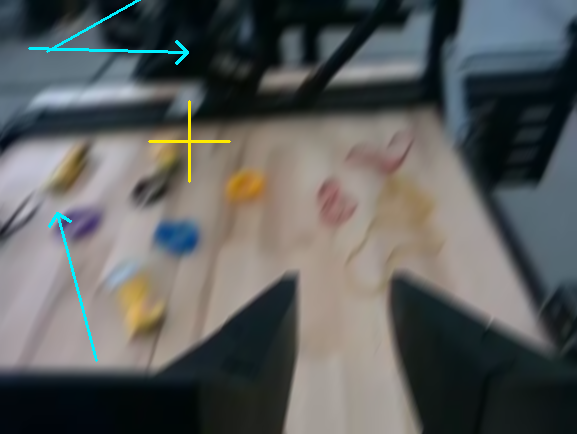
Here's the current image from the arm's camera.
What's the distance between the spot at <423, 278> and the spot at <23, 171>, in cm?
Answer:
About 61.8 centimetres.
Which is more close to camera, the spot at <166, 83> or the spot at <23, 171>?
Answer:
The spot at <166, 83>.
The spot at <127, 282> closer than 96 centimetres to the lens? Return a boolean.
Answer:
True
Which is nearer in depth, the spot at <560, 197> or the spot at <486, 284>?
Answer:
The spot at <486, 284>.
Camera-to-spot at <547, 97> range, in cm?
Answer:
About 61.3 centimetres.
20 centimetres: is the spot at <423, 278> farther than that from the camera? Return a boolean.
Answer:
True
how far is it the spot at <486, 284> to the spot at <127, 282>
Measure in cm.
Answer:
About 37.0 centimetres.
